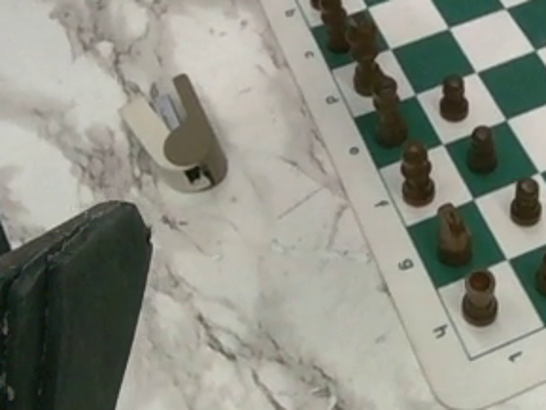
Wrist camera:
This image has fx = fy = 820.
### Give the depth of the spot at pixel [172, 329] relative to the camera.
407 millimetres

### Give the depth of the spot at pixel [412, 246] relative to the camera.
399 millimetres

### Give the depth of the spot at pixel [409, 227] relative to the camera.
405 millimetres

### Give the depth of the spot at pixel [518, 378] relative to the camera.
356 millimetres

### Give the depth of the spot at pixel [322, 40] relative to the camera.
479 millimetres

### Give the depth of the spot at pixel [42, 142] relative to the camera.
483 millimetres

